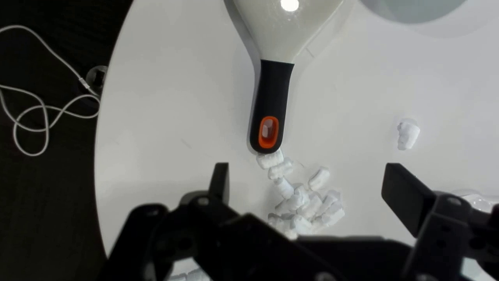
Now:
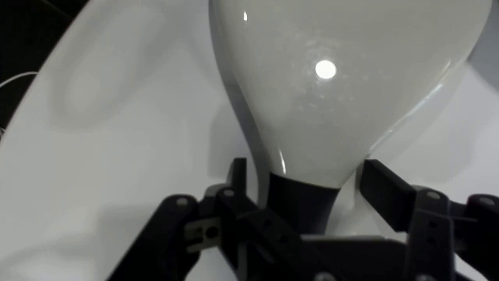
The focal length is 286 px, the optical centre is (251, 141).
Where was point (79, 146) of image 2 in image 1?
[153, 58]
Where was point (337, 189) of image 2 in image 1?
[291, 66]
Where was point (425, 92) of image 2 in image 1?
[330, 12]
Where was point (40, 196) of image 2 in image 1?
[137, 87]
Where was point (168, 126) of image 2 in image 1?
[200, 42]
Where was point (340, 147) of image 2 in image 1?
[291, 43]
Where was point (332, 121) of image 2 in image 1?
[286, 30]
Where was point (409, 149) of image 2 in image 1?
[328, 45]
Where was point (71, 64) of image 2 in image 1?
[142, 11]
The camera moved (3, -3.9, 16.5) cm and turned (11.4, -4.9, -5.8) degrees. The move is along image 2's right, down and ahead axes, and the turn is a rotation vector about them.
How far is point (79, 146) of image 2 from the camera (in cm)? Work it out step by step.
Same point in image 1: (153, 58)
Lens distortion: small
With the camera's turn undone = (153, 58) rotated by (-11.4, 4.9, 5.8) degrees = (188, 111)
Disparity in x = 188 − 79 = 109 px
Pixels from centre = 188 − 251 = -63 px
Depth = (focal length × move right − pixels from centre × move ahead) / disparity = (286 × 3 − (-63) × 16.5) / 109 = (858 − (-1039.5)) / 109 = 1897.5 / 109 = 17.4 cm
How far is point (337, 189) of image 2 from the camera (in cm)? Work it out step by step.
Same point in image 1: (291, 66)
Lens distortion: small
With the camera's turn undone = (291, 66) rotated by (-11.4, 4.9, 5.8) degrees = (319, 129)
Disparity in y = 129 − 189 = -60 px
Pixels from centre = 129 − 141 = -12 px
Depth = (focal length × move down − pixels from centre × move ahead) / disparity = (286 × (-3.9) − (-12) × 16.5) / (-60) = (-1115.4 − (-198)) / (-60) = -917.4 / (-60) = 15.3 cm
